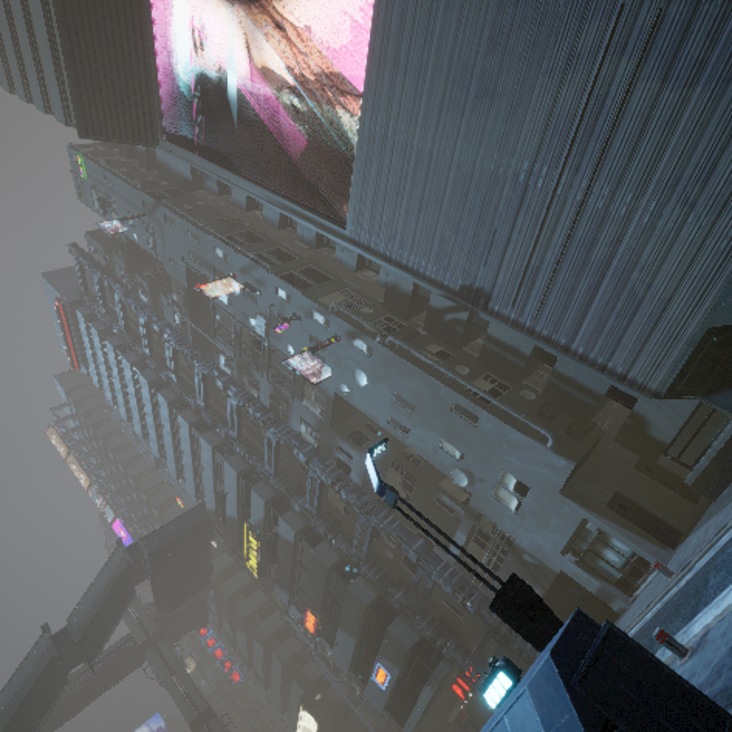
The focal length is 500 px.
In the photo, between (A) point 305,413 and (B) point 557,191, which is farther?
(A) point 305,413

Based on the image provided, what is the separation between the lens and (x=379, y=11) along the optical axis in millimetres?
15502

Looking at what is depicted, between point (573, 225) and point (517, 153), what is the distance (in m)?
2.56

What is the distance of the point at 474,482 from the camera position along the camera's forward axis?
2216 centimetres

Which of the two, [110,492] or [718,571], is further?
[110,492]

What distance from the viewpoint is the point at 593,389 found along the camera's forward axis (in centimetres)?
1846

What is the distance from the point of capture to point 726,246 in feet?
38.8

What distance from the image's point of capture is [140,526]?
59180 millimetres

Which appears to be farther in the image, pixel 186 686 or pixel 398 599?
pixel 186 686

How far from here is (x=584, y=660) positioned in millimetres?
6451

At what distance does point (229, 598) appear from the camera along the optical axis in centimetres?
5185

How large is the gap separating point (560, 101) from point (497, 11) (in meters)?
2.97

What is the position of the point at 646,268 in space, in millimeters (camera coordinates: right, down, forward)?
(7165, -2499, 13099)

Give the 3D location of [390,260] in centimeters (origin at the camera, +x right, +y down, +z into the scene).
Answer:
(88, -397, 1884)

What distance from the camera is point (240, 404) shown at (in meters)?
30.5

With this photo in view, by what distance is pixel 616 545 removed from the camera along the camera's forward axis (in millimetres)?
18833

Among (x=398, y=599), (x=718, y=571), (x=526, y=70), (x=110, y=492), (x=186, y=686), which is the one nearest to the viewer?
(x=718, y=571)

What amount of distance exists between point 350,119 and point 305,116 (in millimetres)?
4395

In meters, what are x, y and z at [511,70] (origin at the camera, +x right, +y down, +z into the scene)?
(3.87, -7.93, 13.56)

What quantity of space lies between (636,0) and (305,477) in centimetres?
2817

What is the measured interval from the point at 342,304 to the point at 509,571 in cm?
1510

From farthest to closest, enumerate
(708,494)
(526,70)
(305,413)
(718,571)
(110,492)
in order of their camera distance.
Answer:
(110,492) > (305,413) > (708,494) > (526,70) > (718,571)

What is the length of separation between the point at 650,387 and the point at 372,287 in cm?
1914
